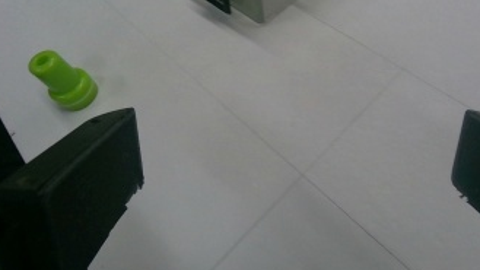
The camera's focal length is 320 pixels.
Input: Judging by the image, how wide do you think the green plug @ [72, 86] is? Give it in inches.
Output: 0.9
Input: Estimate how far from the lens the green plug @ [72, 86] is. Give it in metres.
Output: 0.197
